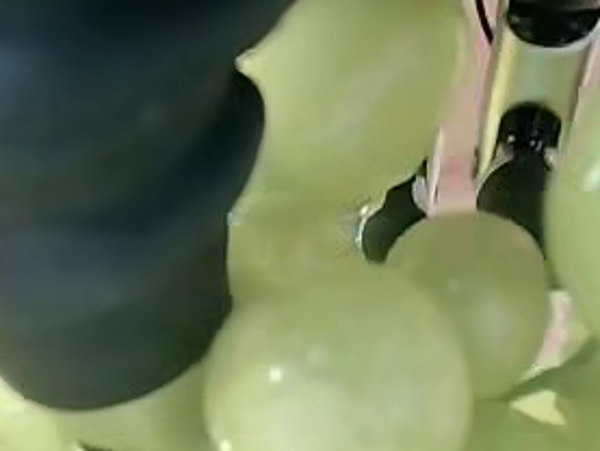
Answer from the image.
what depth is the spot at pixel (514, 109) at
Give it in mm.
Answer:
146 mm
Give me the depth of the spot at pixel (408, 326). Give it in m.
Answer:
0.069 m
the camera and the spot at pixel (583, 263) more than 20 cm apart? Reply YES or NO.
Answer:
NO
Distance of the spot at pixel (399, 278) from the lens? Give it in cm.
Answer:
7.4 cm
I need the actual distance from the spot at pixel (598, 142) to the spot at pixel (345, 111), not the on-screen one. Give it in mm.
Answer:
36 mm
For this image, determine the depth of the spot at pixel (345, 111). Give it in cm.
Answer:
9.9 cm
